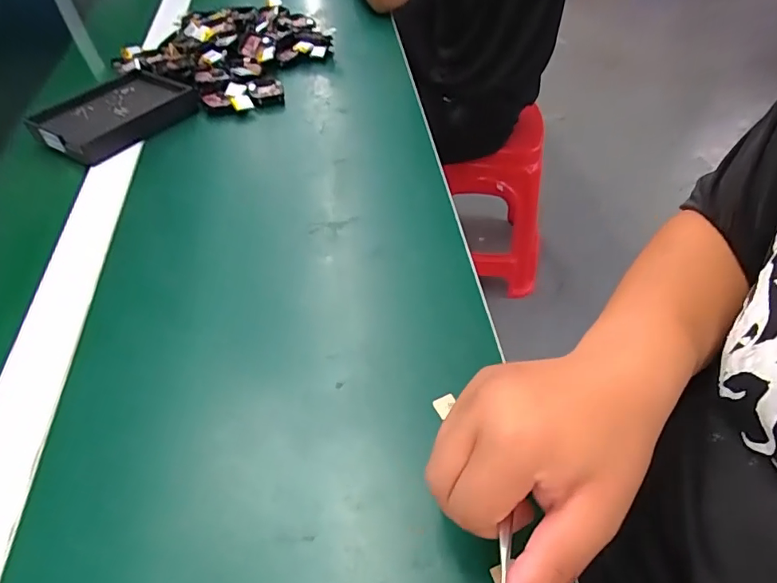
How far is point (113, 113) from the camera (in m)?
0.511
